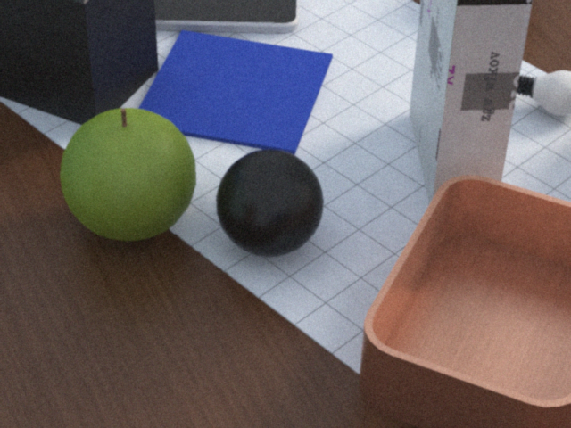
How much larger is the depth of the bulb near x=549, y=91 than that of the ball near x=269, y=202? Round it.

0.12 m

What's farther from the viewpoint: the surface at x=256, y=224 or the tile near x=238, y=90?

the tile near x=238, y=90

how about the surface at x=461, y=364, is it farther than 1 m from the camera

no

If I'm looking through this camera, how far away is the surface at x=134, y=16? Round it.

0.76 m

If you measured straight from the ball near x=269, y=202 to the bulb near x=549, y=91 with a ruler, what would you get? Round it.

0.21 m

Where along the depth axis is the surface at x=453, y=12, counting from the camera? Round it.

0.63 m

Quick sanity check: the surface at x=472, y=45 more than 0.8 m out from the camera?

no

